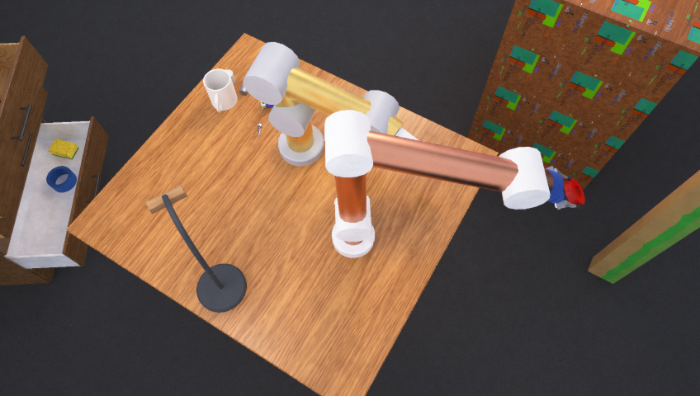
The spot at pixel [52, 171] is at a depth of two hundred twenty centimetres.
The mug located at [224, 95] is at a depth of one hundred fifty-nine centimetres.
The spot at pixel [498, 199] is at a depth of two hundred thirty-six centimetres.
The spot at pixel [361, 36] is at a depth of two hundred eighty centimetres.
